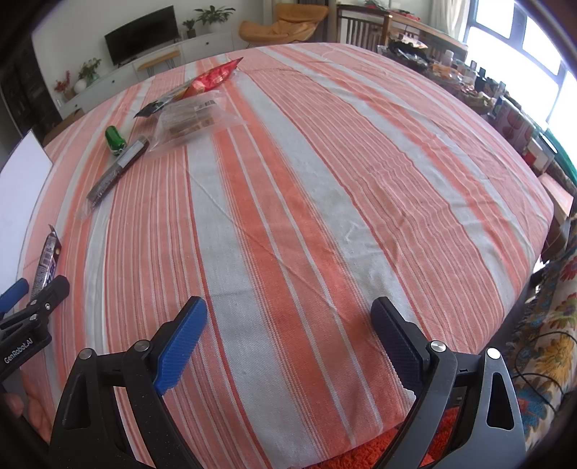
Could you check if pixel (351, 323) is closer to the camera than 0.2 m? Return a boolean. true
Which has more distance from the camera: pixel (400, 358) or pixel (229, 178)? pixel (229, 178)
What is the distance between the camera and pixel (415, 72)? 0.354 m
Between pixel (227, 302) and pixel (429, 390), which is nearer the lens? pixel (429, 390)
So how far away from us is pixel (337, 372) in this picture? 0.096 m
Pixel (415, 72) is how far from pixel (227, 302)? 0.606 m
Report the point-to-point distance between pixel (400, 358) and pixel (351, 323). 0.038 m
